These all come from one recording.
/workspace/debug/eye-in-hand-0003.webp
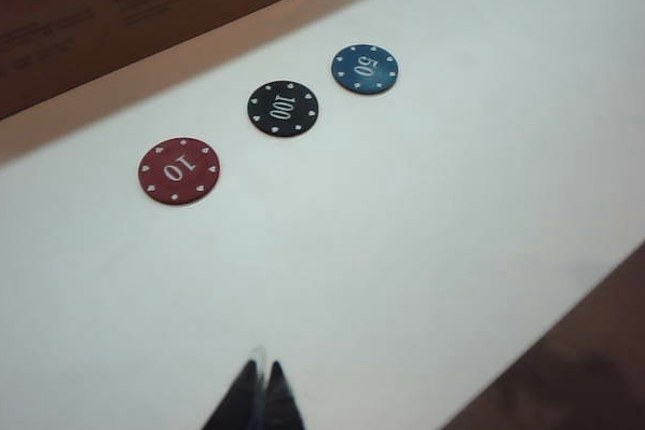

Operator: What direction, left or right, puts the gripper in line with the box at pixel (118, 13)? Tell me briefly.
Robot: From what I can see, left.
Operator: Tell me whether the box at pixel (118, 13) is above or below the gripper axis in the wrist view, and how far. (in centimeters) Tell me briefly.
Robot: Nudge it 3.4 cm up.
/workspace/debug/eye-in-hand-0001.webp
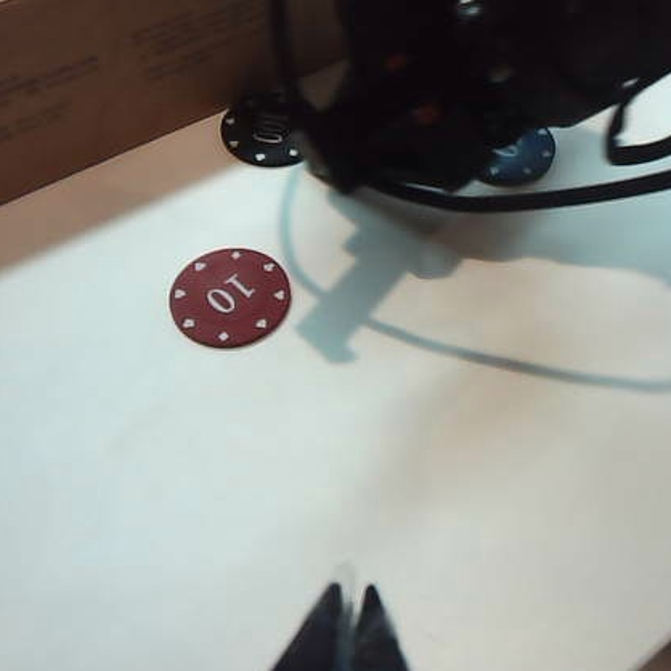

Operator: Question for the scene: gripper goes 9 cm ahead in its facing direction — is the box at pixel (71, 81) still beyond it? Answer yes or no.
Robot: Yes
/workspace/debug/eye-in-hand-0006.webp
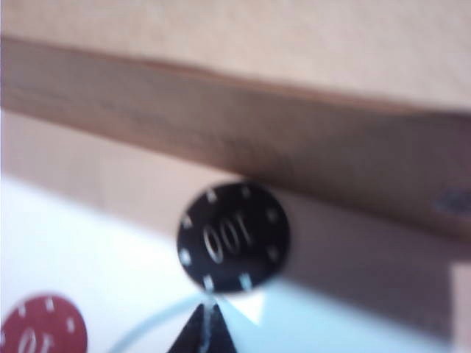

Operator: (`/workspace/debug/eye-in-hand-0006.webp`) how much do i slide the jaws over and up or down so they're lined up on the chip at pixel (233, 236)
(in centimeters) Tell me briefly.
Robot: Go 0.6 cm right and 0.7 cm up.
